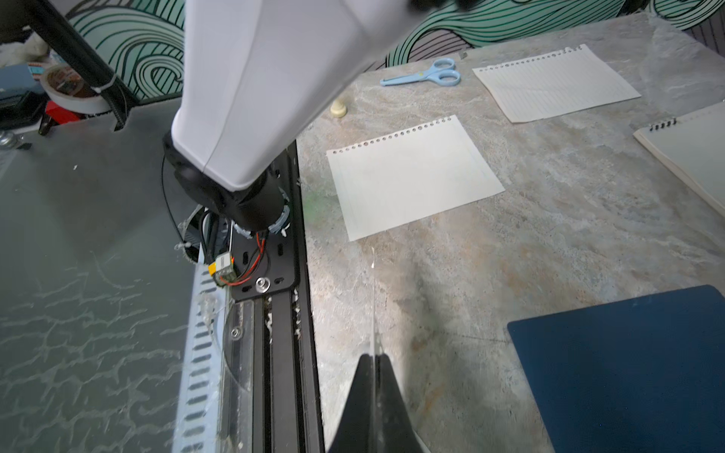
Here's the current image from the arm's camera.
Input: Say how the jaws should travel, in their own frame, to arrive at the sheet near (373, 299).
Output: right: 0.5 centimetres, down: 10.5 centimetres, forward: 15.2 centimetres
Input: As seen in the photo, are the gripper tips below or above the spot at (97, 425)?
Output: above
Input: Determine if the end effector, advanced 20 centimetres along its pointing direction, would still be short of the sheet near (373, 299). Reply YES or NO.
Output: NO
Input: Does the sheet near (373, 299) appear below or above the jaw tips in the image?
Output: above
